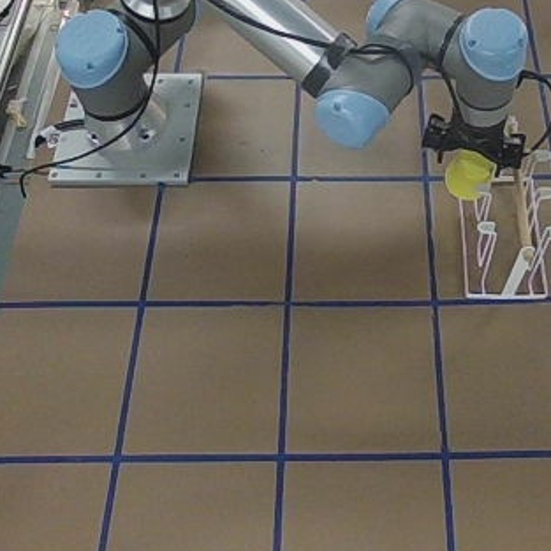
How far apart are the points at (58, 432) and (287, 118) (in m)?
0.66
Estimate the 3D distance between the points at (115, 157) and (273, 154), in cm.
28.8
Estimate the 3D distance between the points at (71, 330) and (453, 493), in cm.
64.2
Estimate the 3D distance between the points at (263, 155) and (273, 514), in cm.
60.8
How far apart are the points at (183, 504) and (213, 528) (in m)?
0.06
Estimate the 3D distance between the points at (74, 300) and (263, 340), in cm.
32.1
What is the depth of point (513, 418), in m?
0.97
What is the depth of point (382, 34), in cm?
75.5
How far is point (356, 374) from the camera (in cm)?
100.4
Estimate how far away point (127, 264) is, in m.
1.10
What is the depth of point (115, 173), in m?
1.18
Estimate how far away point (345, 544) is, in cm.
88.8
